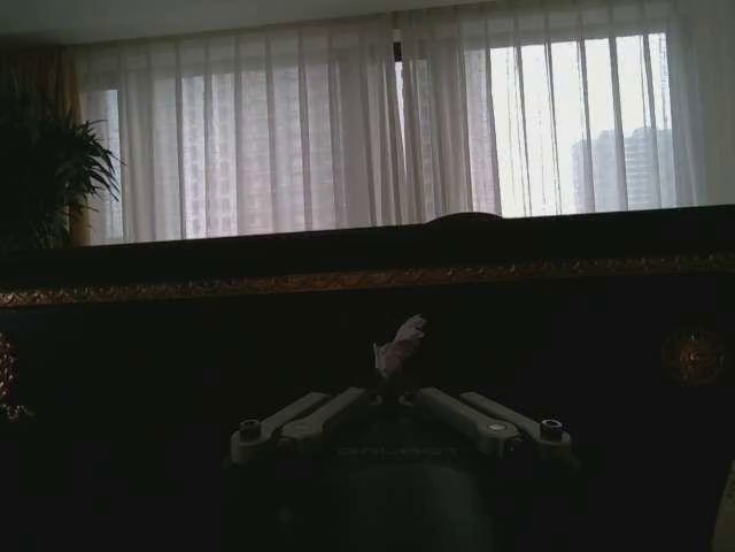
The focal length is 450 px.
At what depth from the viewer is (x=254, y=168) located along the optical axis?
267.2 centimetres

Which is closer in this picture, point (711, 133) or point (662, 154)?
point (711, 133)

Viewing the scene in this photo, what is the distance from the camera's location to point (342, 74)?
2.651 meters

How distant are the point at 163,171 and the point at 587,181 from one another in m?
2.488

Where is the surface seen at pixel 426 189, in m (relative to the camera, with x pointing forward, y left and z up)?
(2.607, -0.370, 0.519)

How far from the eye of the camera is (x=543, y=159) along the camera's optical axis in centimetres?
255.0

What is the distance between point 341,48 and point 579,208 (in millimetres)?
1653

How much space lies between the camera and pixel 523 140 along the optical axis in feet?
8.410

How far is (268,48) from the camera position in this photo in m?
2.693

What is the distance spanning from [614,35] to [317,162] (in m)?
1.844

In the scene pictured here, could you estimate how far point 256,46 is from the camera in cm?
269.9

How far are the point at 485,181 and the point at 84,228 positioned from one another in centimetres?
239.5

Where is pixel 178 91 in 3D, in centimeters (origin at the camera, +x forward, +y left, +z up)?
(272.7, 112.5, 114.4)

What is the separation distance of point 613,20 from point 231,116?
89.87 inches

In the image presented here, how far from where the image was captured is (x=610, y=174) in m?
2.504

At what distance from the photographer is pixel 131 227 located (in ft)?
8.969

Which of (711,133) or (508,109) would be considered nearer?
(711,133)

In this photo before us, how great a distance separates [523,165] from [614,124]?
0.553m

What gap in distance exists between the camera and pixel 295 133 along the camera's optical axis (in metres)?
2.660

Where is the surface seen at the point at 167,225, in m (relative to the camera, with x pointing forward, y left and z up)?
(2.712, 1.185, 0.319)
